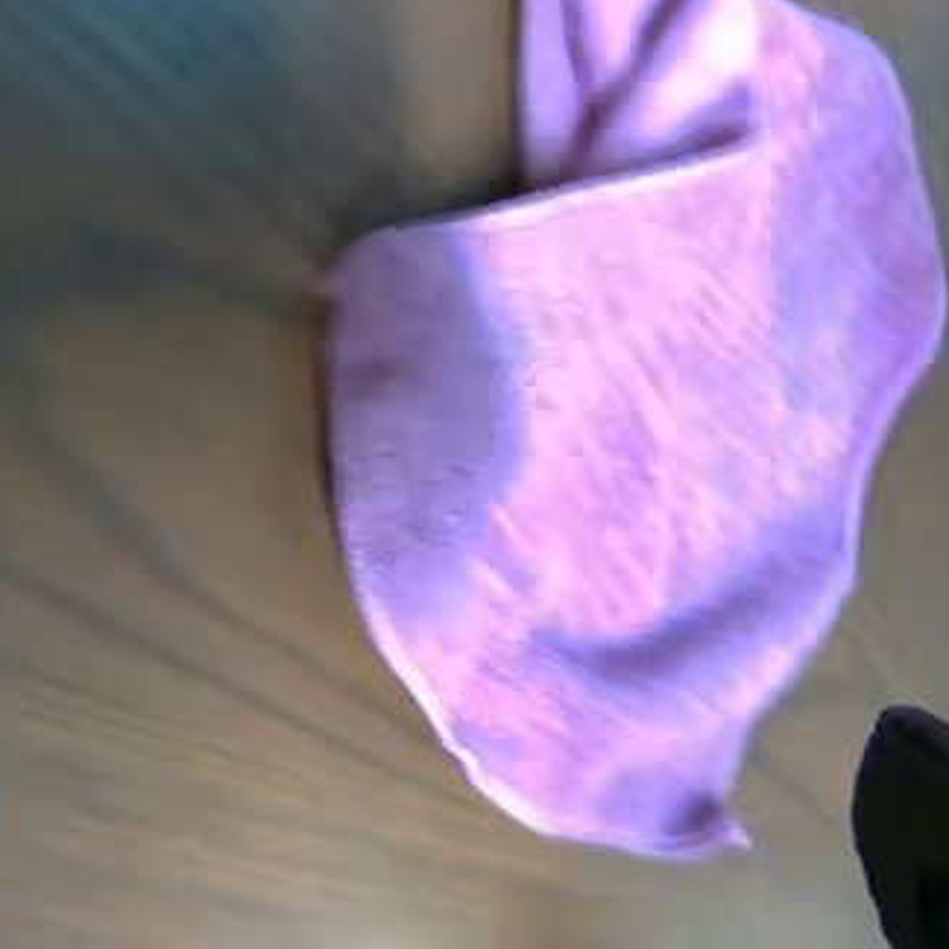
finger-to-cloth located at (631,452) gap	198 millimeters
